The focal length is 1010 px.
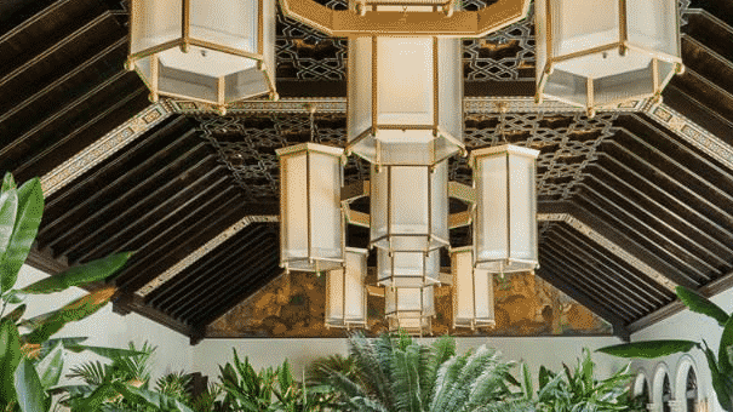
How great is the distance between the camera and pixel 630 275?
58.9 ft

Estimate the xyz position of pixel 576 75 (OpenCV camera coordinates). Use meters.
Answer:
(0.66, -0.40, 3.16)

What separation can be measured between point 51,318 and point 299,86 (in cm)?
544

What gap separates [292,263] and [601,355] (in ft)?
52.4

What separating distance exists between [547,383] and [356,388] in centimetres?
370

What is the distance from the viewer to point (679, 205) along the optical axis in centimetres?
1344

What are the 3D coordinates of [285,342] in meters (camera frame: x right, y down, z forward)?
(-1.76, 2.98, 21.89)

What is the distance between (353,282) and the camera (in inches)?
427

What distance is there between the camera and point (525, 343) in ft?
70.7

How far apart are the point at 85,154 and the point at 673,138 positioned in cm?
646

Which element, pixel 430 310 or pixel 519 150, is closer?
pixel 519 150

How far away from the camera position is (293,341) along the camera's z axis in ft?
71.9

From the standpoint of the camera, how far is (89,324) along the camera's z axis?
14937 millimetres

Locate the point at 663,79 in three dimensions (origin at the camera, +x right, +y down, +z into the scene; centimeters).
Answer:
(90, -38, 306)

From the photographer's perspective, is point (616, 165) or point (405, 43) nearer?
point (405, 43)

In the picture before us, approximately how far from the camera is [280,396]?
15.9 metres

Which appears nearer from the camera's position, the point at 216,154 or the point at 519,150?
the point at 519,150

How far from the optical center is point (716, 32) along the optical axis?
28.8ft

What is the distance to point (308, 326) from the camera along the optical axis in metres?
21.9

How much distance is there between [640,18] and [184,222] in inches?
531

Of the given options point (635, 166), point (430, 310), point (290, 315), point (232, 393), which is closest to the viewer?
point (430, 310)

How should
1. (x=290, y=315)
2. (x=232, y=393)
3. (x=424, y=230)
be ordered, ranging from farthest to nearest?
(x=290, y=315), (x=232, y=393), (x=424, y=230)

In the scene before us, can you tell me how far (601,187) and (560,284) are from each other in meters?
6.80
